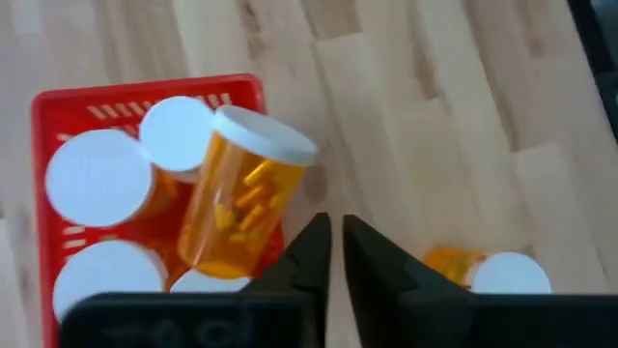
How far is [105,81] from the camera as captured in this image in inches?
8.36

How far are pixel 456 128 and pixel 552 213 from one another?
10.1 centimetres

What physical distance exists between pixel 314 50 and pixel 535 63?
183 millimetres

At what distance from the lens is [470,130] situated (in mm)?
240

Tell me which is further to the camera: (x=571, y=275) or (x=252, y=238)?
(x=571, y=275)

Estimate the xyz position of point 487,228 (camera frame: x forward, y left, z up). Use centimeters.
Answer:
(23.3, -13.2, -3.9)

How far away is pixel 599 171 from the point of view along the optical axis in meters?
0.25

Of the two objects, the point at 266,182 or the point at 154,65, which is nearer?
the point at 266,182

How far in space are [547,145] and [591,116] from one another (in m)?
0.05

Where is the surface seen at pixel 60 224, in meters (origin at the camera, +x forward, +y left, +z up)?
(0.154, 0.125, -0.024)

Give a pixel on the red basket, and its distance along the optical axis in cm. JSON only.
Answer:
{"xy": [145, 92], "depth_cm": 16.2}

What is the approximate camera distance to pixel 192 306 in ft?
0.11

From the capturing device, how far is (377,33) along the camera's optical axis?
0.24 metres

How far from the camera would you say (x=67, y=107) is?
0.528 feet

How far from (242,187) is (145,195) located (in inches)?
2.26

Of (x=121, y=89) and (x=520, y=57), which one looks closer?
(x=121, y=89)

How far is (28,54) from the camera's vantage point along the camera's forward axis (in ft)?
0.68

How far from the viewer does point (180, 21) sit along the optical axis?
0.22m
